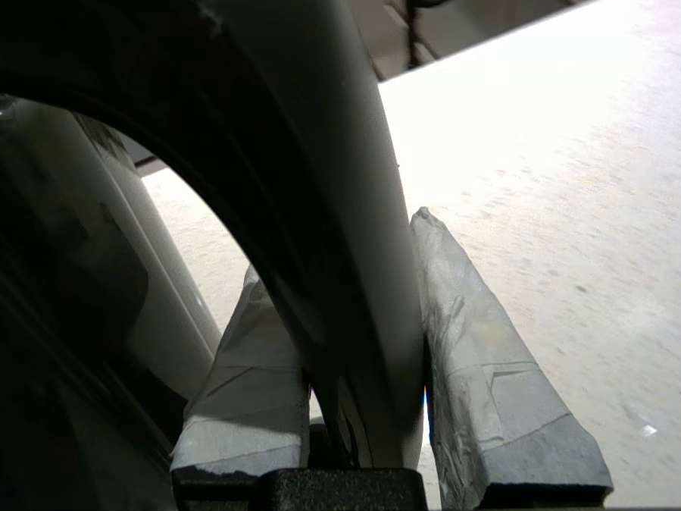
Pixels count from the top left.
* **the spot at pixel (x=526, y=139) distance from lens:** 42 cm
* **estimated depth of the spot at pixel (x=473, y=211):** 40 cm
* **depth order the spot at pixel (x=508, y=188) vs the spot at pixel (x=567, y=381) - farther:** The spot at pixel (x=508, y=188)
* **Euclidean distance the spot at pixel (x=508, y=188) to the spot at pixel (x=526, y=139):** 6 cm
* **depth margin the spot at pixel (x=626, y=211) over the spot at pixel (x=576, y=393):** 7 cm
